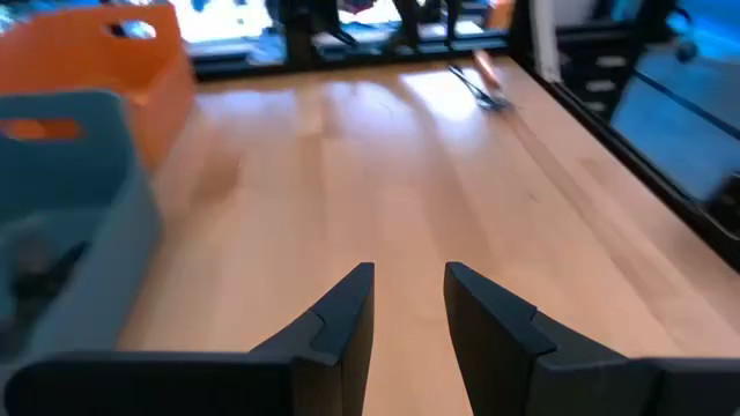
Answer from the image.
In camera coordinates, the spot at pixel (172,75) has a depth of 46.3 cm.
Behind the spot at pixel (490,59), at a greater camera distance, sits the spot at pixel (711,164), by 110.5 cm.
Of the spot at pixel (504,49) and the spot at pixel (58,260), the one with the larger depth is the spot at pixel (504,49).
The spot at pixel (454,116) lies at roughly 49.2 cm from the camera.
In camera coordinates, the spot at pixel (112,130) has a depth of 32.5 cm.
